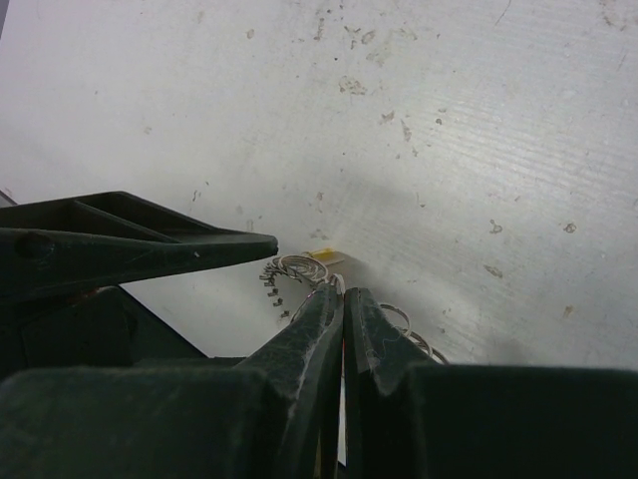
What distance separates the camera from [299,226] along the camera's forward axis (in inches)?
11.84

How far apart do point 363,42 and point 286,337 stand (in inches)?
9.42

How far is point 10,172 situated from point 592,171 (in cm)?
56.8

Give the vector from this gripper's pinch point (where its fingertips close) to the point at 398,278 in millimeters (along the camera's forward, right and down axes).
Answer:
(113, 40, 6)

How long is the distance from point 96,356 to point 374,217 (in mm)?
166

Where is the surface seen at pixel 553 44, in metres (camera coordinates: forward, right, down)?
(0.219, 0.125, -0.104)

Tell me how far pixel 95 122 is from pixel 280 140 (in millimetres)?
222

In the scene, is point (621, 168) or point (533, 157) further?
point (533, 157)

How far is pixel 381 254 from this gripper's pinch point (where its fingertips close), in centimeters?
12.3

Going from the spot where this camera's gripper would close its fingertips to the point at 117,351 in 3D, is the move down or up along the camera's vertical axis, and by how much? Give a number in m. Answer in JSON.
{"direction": "down", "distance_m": 0.033}

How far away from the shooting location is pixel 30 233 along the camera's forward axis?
0.14 metres

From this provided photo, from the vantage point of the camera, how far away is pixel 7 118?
512mm

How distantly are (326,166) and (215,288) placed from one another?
5.17 inches

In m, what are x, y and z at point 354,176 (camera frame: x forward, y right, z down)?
(0.280, 0.024, -0.041)

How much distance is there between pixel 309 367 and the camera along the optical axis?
0.251 ft

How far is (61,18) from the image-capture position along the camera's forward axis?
461 millimetres

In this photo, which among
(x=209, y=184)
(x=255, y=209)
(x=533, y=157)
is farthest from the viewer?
(x=209, y=184)

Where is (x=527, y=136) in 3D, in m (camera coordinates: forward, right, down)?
(0.225, 0.113, -0.056)

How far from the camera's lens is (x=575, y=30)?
0.21m

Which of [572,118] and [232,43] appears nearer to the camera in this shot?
[572,118]

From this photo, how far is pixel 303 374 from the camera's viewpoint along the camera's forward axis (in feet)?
0.24

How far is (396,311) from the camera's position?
0.26 m

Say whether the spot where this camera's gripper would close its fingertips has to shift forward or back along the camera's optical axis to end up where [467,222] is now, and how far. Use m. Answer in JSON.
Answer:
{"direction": "forward", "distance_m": 0.092}

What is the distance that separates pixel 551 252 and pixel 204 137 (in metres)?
0.26

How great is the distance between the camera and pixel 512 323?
22.7 centimetres

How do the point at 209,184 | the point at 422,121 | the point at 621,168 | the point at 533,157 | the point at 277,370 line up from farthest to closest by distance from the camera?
1. the point at 209,184
2. the point at 422,121
3. the point at 533,157
4. the point at 621,168
5. the point at 277,370

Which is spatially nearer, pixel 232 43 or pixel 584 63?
pixel 584 63
